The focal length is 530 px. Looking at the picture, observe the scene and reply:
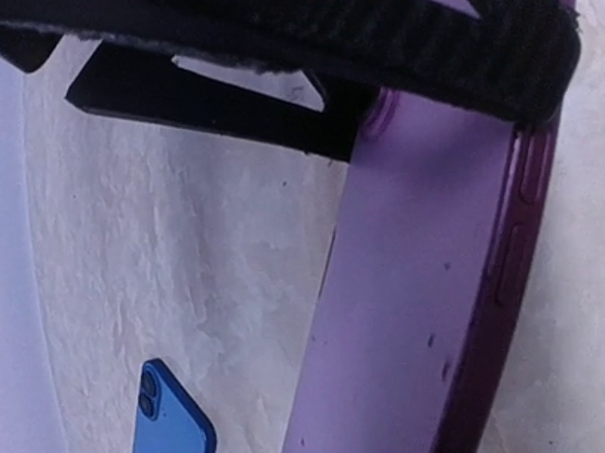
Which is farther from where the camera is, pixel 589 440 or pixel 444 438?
pixel 589 440

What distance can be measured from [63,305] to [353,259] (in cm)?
38.1

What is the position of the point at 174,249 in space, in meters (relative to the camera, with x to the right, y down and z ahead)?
(-0.067, 0.012, 0.269)

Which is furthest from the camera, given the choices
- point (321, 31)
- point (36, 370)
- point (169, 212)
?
point (36, 370)

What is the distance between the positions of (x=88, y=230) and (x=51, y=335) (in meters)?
0.172

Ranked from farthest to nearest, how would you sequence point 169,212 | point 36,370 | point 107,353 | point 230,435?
point 36,370 > point 107,353 > point 169,212 > point 230,435

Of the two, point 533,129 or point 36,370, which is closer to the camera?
point 533,129

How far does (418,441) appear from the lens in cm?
7.1

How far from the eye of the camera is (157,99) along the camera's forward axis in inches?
4.76

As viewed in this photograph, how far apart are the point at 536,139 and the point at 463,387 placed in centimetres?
3.5

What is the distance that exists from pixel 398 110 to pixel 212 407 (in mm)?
202

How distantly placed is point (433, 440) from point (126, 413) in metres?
0.329

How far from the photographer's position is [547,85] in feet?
0.192

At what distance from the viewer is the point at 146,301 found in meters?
0.298

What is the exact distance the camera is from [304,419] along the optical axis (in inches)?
4.85

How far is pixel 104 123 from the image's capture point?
32.6 centimetres

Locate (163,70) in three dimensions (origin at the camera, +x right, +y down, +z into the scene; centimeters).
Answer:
(-3.4, -3.8, 12.0)

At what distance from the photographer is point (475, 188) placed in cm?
7.3

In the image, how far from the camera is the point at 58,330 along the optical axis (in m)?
0.440

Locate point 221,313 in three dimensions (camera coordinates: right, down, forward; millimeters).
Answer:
(-38, 41, 242)

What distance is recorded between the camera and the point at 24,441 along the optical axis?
48.3 cm

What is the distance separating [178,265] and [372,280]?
0.182 metres
